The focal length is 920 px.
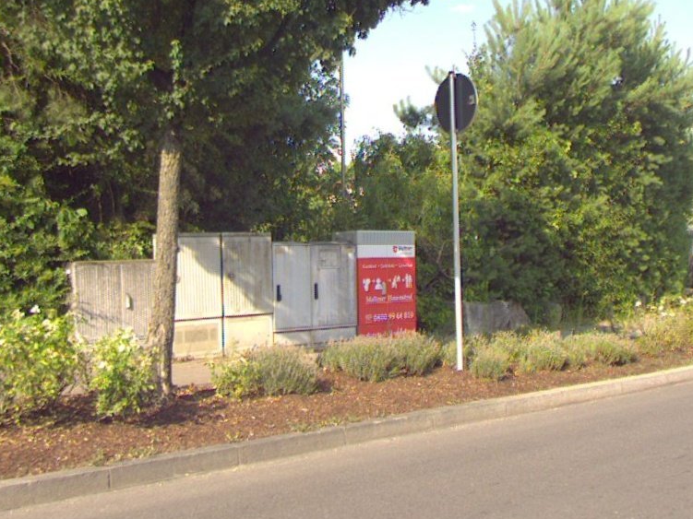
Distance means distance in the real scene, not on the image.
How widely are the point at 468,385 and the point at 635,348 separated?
10.1ft

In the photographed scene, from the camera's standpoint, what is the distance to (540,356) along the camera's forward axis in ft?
33.0

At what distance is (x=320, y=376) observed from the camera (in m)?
9.04

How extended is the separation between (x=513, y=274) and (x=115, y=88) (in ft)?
31.0

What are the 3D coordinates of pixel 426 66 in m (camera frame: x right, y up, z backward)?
(1.42, 3.35, -16.70)

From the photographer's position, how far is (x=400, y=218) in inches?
615

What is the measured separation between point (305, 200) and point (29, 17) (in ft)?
39.0

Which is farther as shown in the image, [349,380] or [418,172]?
[418,172]

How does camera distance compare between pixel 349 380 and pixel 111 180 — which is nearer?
pixel 349 380

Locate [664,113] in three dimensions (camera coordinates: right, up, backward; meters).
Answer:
(6.43, 2.86, -19.27)

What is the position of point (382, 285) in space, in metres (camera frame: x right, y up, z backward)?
(0.48, -0.34, -12.76)

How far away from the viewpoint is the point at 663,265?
2151 centimetres

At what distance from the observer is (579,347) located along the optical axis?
10.3m

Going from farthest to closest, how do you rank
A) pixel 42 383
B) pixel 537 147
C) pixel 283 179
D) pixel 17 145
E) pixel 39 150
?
pixel 283 179 > pixel 537 147 > pixel 39 150 > pixel 17 145 > pixel 42 383

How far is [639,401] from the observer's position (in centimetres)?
913

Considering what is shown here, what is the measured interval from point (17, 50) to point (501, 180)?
8.90 metres

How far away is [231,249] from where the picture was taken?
35.9ft

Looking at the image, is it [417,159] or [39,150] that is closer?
[39,150]

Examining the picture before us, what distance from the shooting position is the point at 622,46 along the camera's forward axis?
17.4 metres

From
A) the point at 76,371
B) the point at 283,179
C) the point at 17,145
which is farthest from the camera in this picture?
the point at 283,179

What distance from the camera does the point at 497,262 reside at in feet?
48.2

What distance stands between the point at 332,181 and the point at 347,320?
6574 mm

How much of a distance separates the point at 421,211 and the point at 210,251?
232 inches
